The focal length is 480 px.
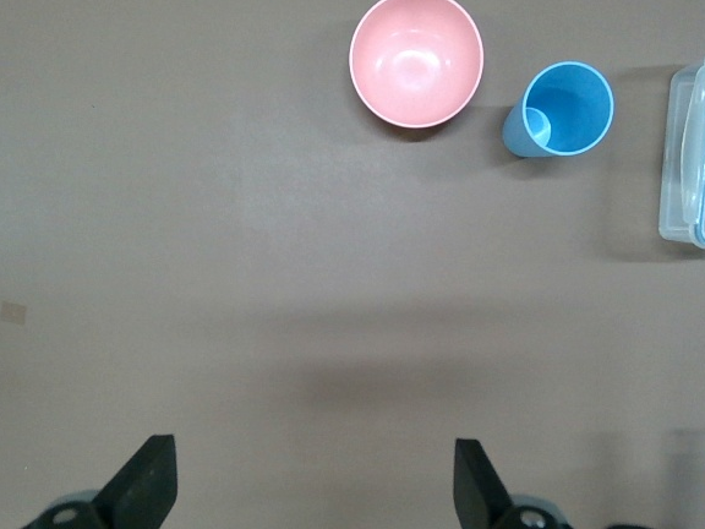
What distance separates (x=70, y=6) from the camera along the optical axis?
1.744 feet

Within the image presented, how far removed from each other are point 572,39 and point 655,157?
0.163m

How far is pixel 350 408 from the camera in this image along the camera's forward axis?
56.1 centimetres

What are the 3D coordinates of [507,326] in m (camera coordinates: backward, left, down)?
(-0.554, -0.181, 0.073)

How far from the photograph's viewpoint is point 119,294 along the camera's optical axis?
1.815 ft

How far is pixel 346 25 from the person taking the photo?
0.531m

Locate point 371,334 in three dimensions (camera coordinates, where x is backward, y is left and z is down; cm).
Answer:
(-55.5, -2.2, 8.3)

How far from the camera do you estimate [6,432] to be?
22.26 inches

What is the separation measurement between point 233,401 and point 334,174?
293mm

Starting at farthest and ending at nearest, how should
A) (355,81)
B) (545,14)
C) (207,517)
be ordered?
(207,517) > (545,14) > (355,81)

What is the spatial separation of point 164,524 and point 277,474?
6.15 inches

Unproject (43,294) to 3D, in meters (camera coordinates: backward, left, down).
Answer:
(-0.553, 0.366, 0.036)

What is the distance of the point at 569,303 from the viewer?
0.551 m

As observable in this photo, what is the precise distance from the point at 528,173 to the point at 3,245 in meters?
0.616

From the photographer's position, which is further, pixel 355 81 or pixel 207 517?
pixel 207 517

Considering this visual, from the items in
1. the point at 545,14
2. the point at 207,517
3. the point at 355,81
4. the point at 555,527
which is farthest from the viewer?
the point at 207,517

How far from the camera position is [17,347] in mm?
558

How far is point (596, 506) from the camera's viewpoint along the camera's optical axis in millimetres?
568

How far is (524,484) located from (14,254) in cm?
66.9

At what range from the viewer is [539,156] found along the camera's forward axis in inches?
19.45

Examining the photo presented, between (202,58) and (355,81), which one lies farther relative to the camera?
(202,58)

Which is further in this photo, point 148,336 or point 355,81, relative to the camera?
point 148,336

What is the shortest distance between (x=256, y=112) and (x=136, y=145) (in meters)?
0.143
